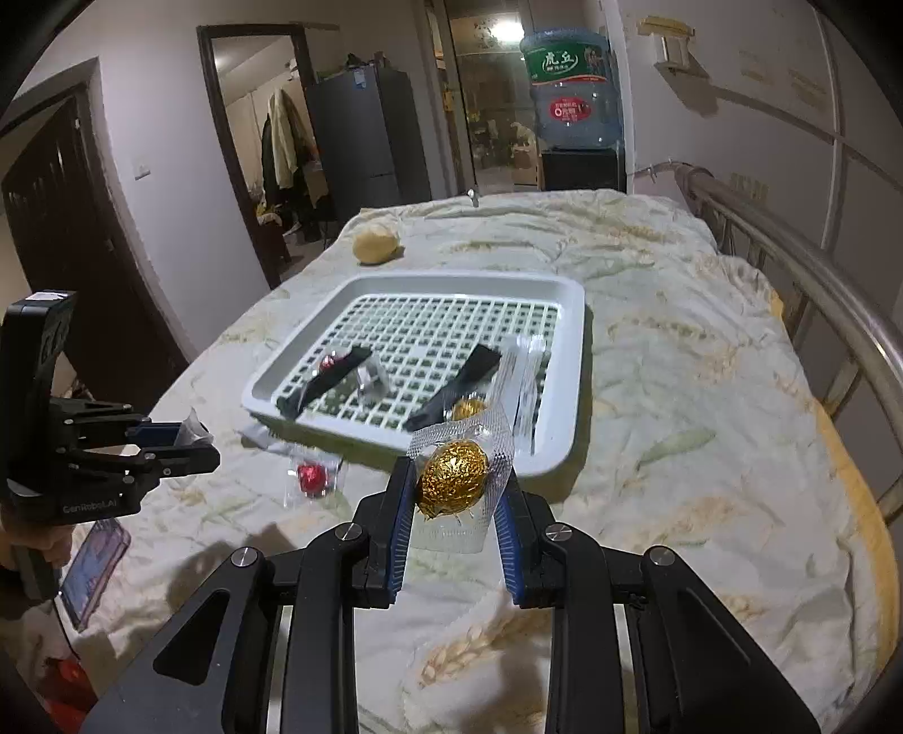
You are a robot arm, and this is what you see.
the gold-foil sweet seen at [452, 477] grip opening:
0.021 m.
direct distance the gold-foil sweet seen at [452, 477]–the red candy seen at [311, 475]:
0.183 m.
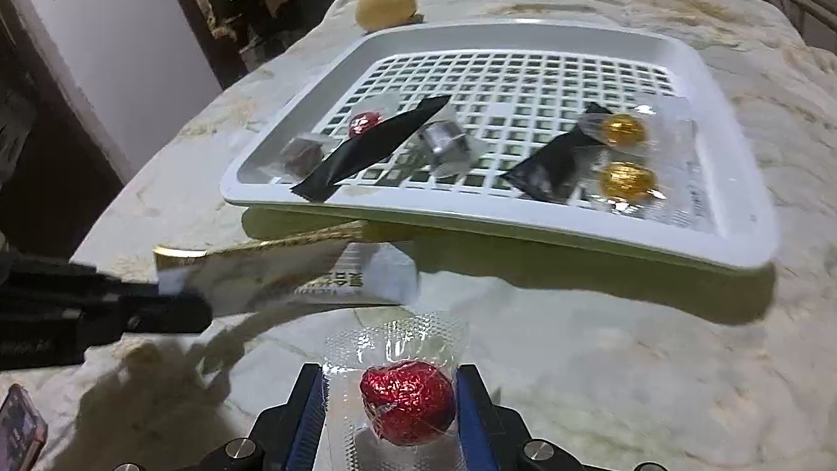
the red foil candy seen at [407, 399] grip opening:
0.026 m.
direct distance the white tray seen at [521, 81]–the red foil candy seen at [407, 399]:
0.258 m.
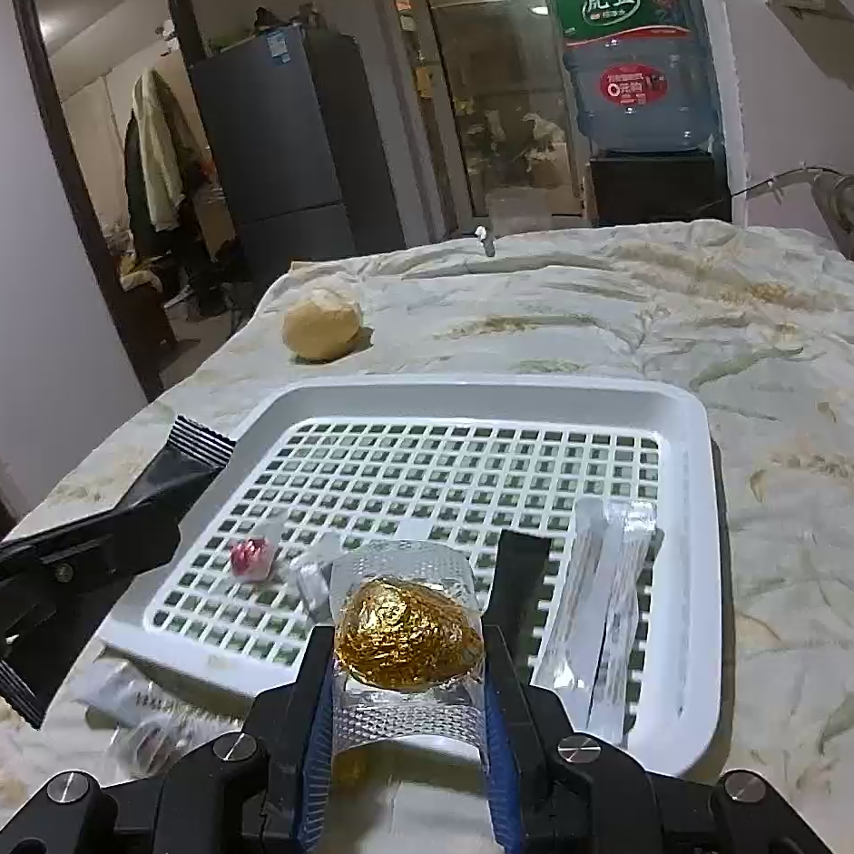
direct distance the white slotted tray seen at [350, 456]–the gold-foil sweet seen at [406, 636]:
0.285 m.
